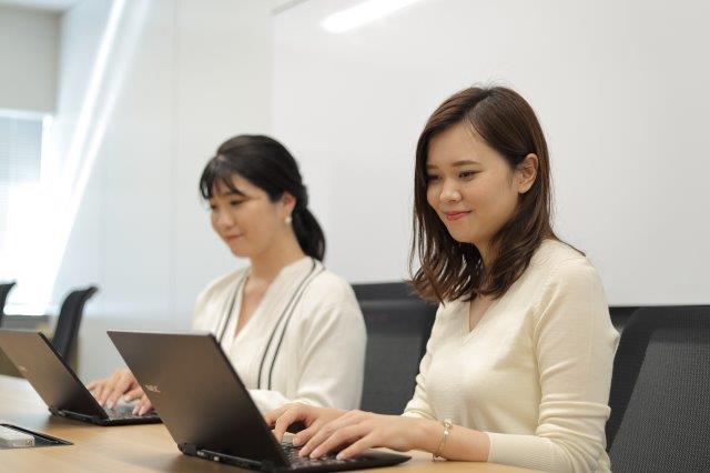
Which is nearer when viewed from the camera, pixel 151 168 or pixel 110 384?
pixel 110 384

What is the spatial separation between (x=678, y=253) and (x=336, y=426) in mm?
1287

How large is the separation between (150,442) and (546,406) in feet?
2.39

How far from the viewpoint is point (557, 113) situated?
2953 millimetres

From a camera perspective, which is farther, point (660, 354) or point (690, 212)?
point (690, 212)

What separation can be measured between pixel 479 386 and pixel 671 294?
876 millimetres

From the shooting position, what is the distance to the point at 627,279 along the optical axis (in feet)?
8.81

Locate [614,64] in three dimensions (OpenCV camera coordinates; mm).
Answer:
(707, -468, 2775)

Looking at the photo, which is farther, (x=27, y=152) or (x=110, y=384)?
(x=27, y=152)

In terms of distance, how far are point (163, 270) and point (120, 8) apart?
5.86 feet

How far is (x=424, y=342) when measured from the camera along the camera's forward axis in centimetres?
264

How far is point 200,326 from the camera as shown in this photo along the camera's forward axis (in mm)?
3182

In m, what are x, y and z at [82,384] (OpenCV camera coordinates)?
(-0.56, 0.31, 2.11)

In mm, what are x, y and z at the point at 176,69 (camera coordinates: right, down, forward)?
(-963, -903, 5504)

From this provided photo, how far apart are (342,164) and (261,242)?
3.40 ft

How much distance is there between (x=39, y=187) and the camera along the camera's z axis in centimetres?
704

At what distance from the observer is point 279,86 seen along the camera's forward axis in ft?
14.7

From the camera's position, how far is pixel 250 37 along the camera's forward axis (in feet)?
15.9

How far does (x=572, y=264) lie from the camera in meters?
1.87

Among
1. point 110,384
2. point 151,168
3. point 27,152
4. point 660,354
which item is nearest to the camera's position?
point 660,354

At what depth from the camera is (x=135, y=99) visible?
600 centimetres

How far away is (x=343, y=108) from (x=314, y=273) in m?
1.21

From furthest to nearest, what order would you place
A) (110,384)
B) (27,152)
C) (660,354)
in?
(27,152)
(110,384)
(660,354)
